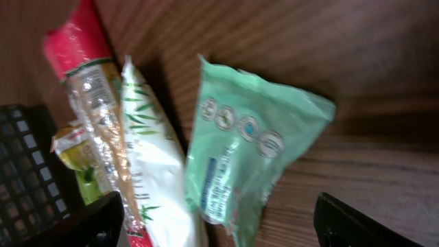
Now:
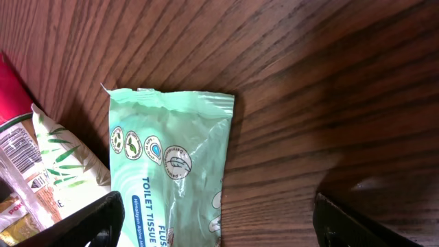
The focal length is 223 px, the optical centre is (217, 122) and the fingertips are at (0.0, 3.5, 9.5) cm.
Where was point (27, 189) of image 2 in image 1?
[95, 123]
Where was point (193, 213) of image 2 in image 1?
[261, 185]
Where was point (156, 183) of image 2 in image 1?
[237, 155]
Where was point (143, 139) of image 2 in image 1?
[239, 116]
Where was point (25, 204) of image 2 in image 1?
[89, 135]
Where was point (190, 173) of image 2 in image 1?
[278, 156]
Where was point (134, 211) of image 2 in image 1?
[207, 170]
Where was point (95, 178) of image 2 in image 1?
[164, 131]
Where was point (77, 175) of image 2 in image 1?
[150, 125]
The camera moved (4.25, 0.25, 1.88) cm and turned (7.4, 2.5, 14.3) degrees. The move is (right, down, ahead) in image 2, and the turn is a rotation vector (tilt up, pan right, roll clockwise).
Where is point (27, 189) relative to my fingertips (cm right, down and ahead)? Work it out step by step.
Same point in image 1: (95, 123)
Lens distortion: small
With the camera's turn undone = (95, 123) rotated by (-7.4, -2.5, -14.3) degrees = (88, 185)
Parallax in x = 88 - 27 = 61 px
Pixels from centre = 88 - 217 = -129 px
Depth = (focal length * move right - pixels from centre * move ahead) / parallax = (223 * 4.25 - (-129) * 1.88) / 61 = (947.75 - (-242.52)) / 61 = 1190.27 / 61 = 19.5 cm
Right of the camera: about -16.8 cm
Down from the camera: about 5.9 cm
Offset = (right, down, depth) - fingertips = (-16.8, 5.9, 19.5) - (0.0, 3.5, 9.5) = (-16.8, 2.4, 10.0) cm
Is that point where the fingertips would close? no
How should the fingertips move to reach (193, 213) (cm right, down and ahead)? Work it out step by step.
Same point in image 1: (261, 185)
Lens distortion: small
With the camera's turn undone = (261, 185) rotated by (-7.4, -2.5, -14.3) degrees = (271, 204)
Parallax in x = 271 - 193 = 78 px
Pixels from centre = 271 - 217 = 54 px
Depth = (focal length * move right - pixels from centre * move ahead) / parallax = (223 * 4.25 - 54 * 1.88) / 78 = (947.75 - 101.52) / 78 = 846.23 / 78 = 10.8 cm
Right of the camera = (x - centre x) * depth / focal length = (193 - 217) * 10.8 / 223 = -1.2 cm
Down from the camera = (y - centre y) * depth / focal length = (213 - 122) * 10.8 / 223 = 4.4 cm
Offset = (right, down, depth) - fingertips = (-1.2, 4.4, 10.8) - (0.0, 3.5, 9.5) = (-1.2, 0.9, 1.3) cm
Is that point where the fingertips would close? maybe
